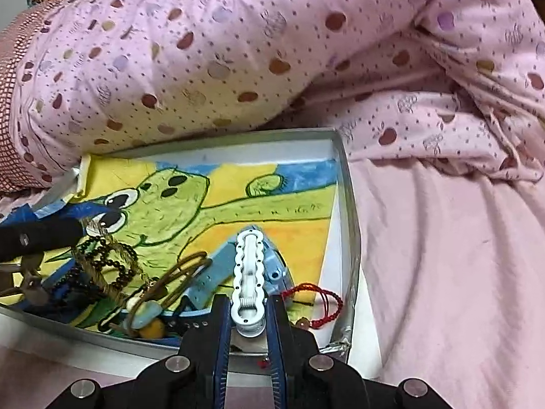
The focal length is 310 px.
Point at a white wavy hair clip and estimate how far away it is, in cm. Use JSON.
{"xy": [249, 271], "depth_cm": 13.3}
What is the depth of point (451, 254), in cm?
17.5
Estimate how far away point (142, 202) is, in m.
0.326
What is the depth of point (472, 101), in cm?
23.8
